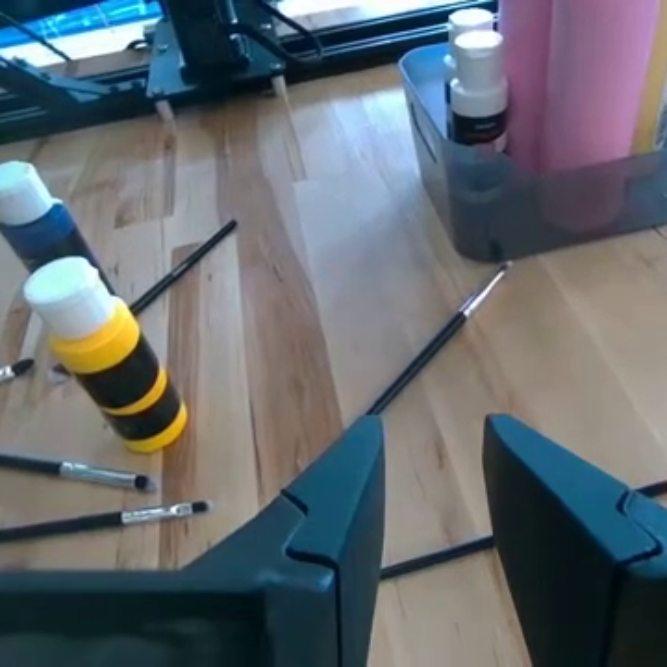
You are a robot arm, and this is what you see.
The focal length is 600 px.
Counting only the direction the gripper points, the thin brush at 434,352 is ahead of the jaw tips by 195 millimeters.
